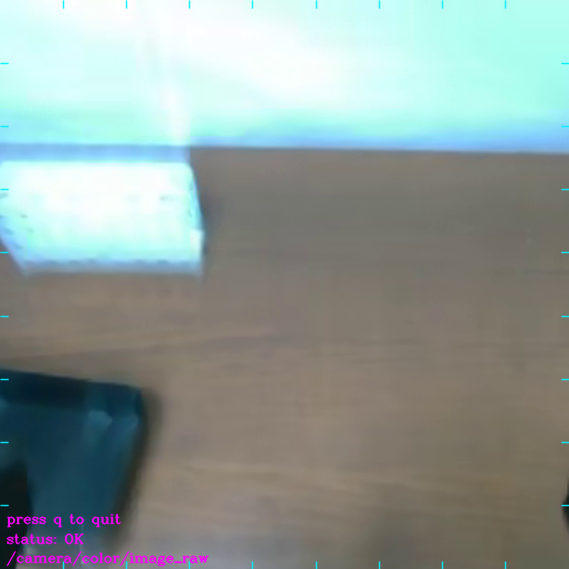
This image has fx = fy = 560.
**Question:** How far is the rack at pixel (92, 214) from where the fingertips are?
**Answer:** 44.0 centimeters

